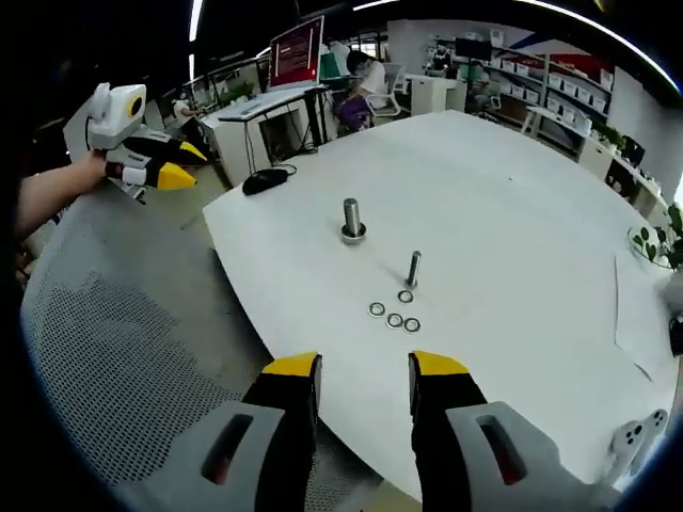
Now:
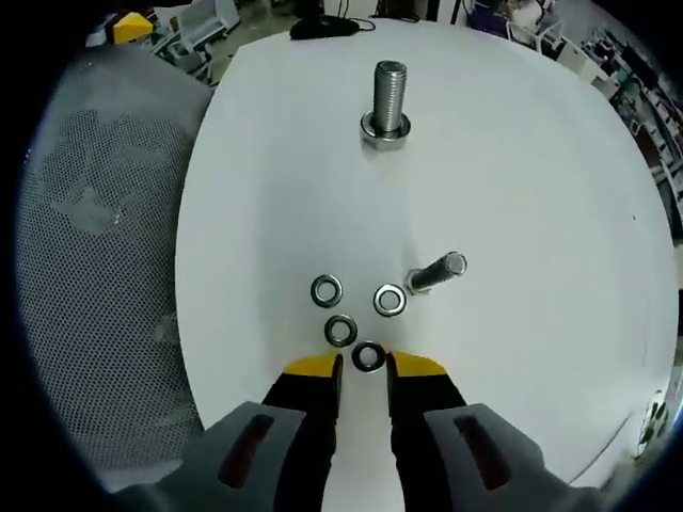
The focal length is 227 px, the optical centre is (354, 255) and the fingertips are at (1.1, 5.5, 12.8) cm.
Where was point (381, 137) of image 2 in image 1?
[354, 237]
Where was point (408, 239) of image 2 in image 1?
[393, 271]
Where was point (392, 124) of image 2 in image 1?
[357, 229]
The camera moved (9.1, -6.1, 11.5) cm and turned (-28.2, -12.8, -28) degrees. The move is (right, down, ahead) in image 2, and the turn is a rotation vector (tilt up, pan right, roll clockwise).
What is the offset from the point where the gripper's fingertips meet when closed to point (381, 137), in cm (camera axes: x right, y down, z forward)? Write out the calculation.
Same point in image 1: (354, 237)
Lens distortion: small
Without the rotation = (354, 237) rotated by (28.2, 12.8, 28) degrees = (451, 128)
Parallax in x = 451 - 381 = 70 px
Pixels from centre = 451 - 354 = 97 px
Depth = (focal length × move right - pixels from centre × move ahead) / parallax = (227 × 9.1 - 97 × 11.5) / 70 = (2065.7 - 1115.5) / 70 = 950.2 / 70 = 13.6 cm
Right of the camera ≈ 1.8 cm
Down from the camera ≈ -8.0 cm
Offset = (right, down, depth) - fingertips = (1.8, -8.0, 13.6) - (1.1, 5.5, 12.8) = (0.7, -13.5, 0.8) cm
Is that point where the fingertips would close? no
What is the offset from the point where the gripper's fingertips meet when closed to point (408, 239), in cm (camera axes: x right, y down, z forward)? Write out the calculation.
Same point in image 1: (393, 271)
Lens distortion: small
Without the rotation = (393, 271) rotated by (28.2, 12.8, 28) degrees = (467, 189)
Parallax in x = 467 - 408 = 59 px
Pixels from centre = 467 - 354 = 113 px
Depth = (focal length × move right - pixels from centre × move ahead) / parallax = (227 × 9.1 - 113 × 11.5) / 59 = (2065.7 - 1299.5) / 59 = 766.2 / 59 = 13.0 cm
Right of the camera = (x - centre x) × depth / focal length = (408 - 354) × 13.0 / 227 = 3.1 cm
Down from the camera = (y - centre y) × depth / focal length = (239 - 255) × 13.0 / 227 = -0.9 cm
Offset = (right, down, depth) - fingertips = (3.1, -0.9, 13.0) - (1.1, 5.5, 12.8) = (2.0, -6.4, 0.2) cm
Is that point where the fingertips would close? no
